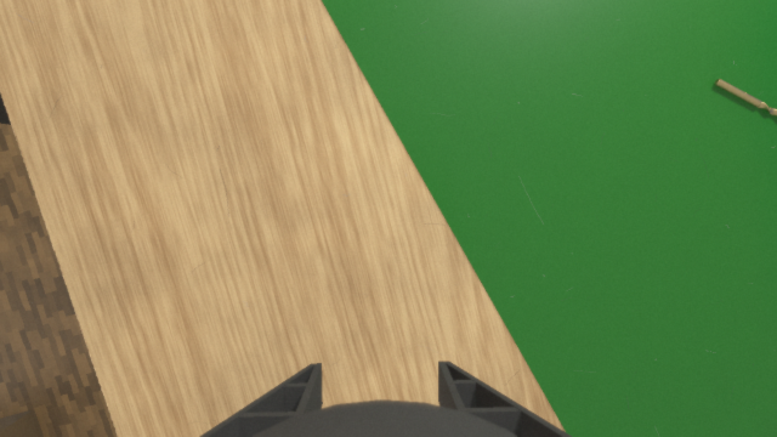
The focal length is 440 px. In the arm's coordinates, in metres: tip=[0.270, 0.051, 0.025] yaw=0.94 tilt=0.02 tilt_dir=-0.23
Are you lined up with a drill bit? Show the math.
Drill bit: at (744, 96)
Going straight down, the gripper lands at: (377, 297)
Offset right in the picture ≈ 0.201 m
Offset up in the picture ≈ 0.108 m
Picture right, in the arm's axes = (cos(yaw), sin(yaw)) = (cos(0.94), sin(0.94)) = (0.590, 0.808)
Picture up, in the arm's axes = (-sin(yaw), cos(yaw)) = (-0.808, 0.590)
Move = offset right × picture right + offset up × picture up = 0.201 × (0.590, 0.808) + 0.108 × (-0.808, 0.590) = (0.031, 0.226) m
New position = tip + move = (0.270, 0.051) + (0.031, 0.226) = (0.301, 0.277) m
Distance to move = √(0.031² + 0.226²) = 0.228 m
Lined up (within 0.02 m)? 0.228 ≥ 0.02, so no
